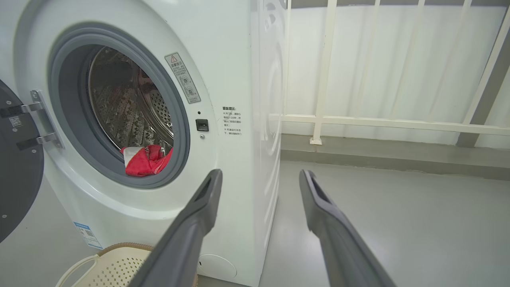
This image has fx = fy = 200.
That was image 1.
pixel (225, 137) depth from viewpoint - 33.3 cm
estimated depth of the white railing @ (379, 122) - 115.7 cm
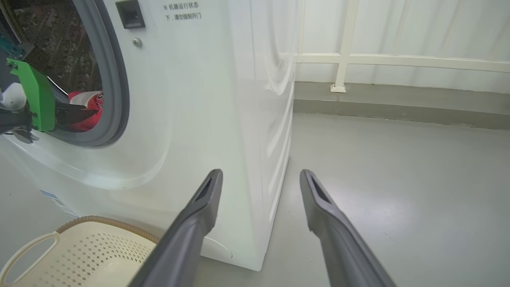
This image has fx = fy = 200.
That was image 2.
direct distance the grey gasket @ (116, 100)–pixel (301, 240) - 47.9 cm
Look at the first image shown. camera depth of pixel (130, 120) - 72.6 cm
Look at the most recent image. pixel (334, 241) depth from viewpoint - 6.9 cm
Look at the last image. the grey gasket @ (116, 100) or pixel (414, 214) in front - The grey gasket @ (116, 100)
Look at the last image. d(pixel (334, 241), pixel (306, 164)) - 66.6 cm
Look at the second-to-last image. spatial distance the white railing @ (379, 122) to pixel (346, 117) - 18.2 cm
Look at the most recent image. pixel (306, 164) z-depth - 71.4 cm
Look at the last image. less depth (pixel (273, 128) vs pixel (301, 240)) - Pixel (273, 128)
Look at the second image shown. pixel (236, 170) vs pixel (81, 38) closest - Pixel (236, 170)
